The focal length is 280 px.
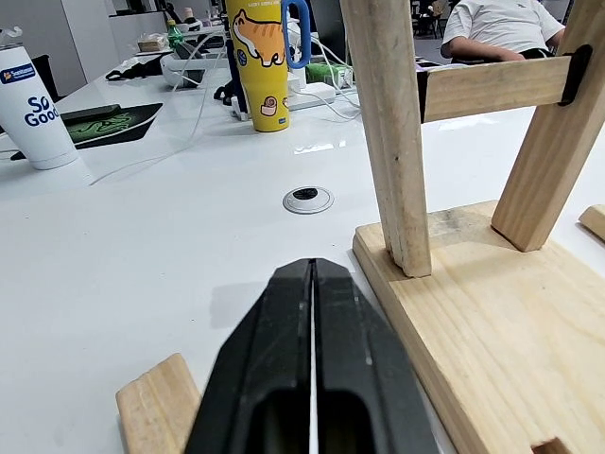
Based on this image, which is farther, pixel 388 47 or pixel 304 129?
pixel 304 129

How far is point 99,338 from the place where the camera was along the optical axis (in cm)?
20.1

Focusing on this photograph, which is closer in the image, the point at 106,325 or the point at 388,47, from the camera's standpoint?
the point at 388,47

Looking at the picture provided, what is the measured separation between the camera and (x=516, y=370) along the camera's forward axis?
0.460 feet

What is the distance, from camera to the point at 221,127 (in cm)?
55.5

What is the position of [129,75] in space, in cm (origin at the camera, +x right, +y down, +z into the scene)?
(-66.3, -64.0, 106.2)

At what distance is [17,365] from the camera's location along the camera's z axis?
7.43 inches

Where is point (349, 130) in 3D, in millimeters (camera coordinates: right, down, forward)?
(69, -199, 487)

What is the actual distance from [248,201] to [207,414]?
0.969 feet

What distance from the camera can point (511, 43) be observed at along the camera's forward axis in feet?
3.857

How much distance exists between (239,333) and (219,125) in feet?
1.928

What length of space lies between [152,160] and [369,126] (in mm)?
410

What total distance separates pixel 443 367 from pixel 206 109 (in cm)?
71.4

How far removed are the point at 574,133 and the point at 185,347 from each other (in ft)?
0.899

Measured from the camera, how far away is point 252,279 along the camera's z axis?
0.233 meters

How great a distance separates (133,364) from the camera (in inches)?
7.25

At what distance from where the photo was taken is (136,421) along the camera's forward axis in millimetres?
137

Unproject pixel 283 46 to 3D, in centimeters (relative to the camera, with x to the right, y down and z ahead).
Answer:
(-4.1, -31.8, 45.4)

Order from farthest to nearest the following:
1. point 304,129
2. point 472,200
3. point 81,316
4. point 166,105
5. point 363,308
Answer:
1. point 166,105
2. point 304,129
3. point 472,200
4. point 81,316
5. point 363,308

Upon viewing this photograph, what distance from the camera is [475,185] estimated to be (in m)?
0.317

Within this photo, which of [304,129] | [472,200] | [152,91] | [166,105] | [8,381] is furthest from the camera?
[152,91]

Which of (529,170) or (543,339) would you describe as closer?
(543,339)

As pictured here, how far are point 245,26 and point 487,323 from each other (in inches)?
19.03
